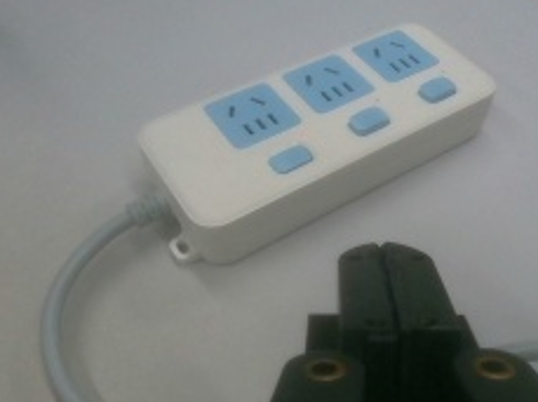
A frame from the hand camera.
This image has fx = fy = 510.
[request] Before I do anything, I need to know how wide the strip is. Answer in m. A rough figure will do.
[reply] 0.07 meters
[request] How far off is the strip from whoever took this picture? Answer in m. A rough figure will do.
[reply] 0.22 meters
